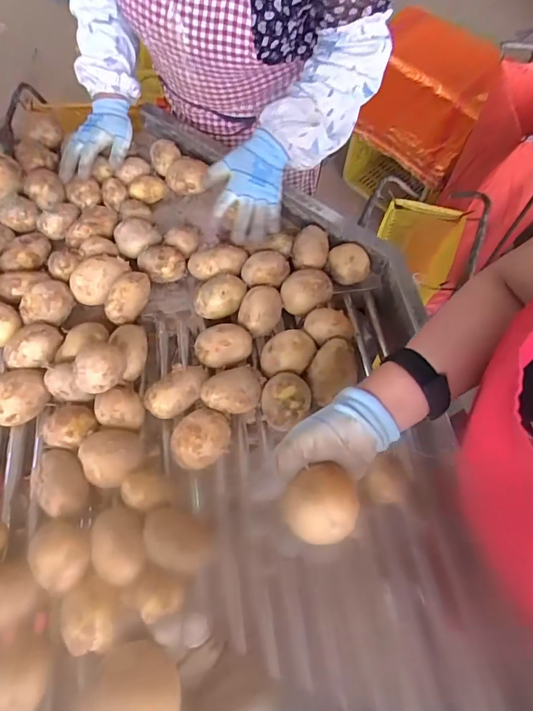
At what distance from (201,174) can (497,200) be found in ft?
2.493

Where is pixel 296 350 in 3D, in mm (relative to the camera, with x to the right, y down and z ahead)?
(38, -6, 573)

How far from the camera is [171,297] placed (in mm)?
675

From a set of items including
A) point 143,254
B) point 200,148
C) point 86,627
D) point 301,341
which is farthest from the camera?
point 200,148

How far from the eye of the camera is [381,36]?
646 mm

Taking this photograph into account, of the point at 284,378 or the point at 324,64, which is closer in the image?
the point at 284,378

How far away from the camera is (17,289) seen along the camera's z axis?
63.1cm

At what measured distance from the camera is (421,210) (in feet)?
2.788

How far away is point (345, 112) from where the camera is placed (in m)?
0.698

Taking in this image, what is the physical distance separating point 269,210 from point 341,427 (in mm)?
398

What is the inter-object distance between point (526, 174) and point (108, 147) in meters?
0.895

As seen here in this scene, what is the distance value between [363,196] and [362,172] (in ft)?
0.421

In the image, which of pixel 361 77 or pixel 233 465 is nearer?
pixel 233 465

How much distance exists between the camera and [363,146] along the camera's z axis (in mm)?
1673

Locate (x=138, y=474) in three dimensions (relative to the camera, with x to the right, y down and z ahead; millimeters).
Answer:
(-142, 132, 502)

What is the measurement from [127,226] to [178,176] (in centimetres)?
13.4

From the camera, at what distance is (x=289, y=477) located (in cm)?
38.2

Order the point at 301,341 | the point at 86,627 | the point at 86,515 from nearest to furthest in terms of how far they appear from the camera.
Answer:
the point at 86,627 < the point at 86,515 < the point at 301,341

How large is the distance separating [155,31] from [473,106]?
99.5 cm

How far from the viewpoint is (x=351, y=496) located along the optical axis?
36.0 cm

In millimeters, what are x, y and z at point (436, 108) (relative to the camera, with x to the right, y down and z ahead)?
(512, -744, 1363)

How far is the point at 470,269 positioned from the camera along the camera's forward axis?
2.553 feet

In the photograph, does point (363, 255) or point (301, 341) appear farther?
point (363, 255)
